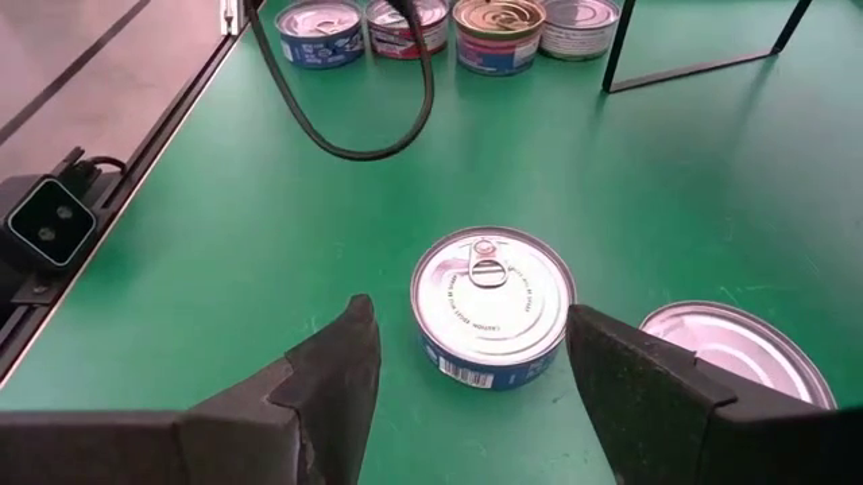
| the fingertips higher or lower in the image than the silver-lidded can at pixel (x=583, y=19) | Lower. |
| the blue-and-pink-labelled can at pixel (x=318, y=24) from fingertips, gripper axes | 13cm left, 11cm up, 41cm forward. |
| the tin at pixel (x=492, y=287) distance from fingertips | 13cm. |
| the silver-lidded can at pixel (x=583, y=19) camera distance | 43cm. |
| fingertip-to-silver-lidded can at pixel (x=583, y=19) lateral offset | 14cm right. |
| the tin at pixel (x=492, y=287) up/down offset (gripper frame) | 5cm down. |
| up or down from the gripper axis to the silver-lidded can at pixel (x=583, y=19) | Up. |
